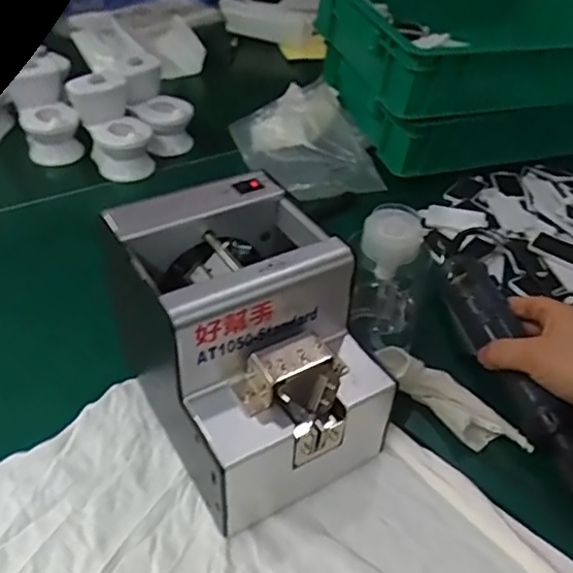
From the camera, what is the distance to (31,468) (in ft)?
1.328

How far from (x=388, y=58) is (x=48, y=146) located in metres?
0.409

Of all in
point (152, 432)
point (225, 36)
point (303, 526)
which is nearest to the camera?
point (303, 526)

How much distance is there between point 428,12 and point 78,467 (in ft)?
3.016

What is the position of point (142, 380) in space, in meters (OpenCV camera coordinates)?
(-0.111, 0.073, 0.459)

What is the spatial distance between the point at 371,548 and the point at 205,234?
9.06 inches

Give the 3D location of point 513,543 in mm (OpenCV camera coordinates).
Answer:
(143, 162, 376)

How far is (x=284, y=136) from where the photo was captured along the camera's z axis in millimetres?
719

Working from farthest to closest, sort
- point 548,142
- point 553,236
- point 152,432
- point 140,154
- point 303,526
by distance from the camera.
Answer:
point 548,142 → point 140,154 → point 553,236 → point 152,432 → point 303,526

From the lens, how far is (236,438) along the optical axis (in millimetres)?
340

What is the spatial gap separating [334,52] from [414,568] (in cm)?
62.1

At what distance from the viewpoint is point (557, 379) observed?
0.410m

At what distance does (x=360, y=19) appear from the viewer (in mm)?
649

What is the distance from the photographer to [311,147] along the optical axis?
72.7cm

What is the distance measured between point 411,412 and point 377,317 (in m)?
0.079

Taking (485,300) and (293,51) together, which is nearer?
(485,300)

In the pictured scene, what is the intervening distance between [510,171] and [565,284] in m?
0.193

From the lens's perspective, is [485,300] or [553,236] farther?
[553,236]

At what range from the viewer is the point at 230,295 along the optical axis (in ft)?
1.096

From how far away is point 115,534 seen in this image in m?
0.376

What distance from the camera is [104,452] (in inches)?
16.43

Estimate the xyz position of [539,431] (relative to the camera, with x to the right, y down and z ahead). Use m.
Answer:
(0.180, 0.103, 0.424)

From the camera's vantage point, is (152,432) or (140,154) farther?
(140,154)
